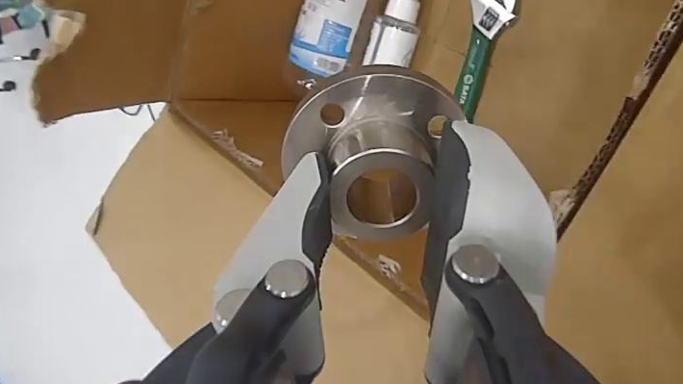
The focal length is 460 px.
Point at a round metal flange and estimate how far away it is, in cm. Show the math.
Location: (366, 119)
Edges: (337, 233), (395, 66)
Size in the image = √((395 − 337)² + (233 − 66)²) = 177 px
Actual size ≈ 4.9 cm
Depth = focal length × actual size ÷ size in the image = 460 × 4.9 ÷ 177 = 12.7 cm
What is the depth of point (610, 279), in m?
0.174
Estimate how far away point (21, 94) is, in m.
2.223
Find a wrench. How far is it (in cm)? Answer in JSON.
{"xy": [491, 17], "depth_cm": 35.7}
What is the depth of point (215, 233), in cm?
30.8
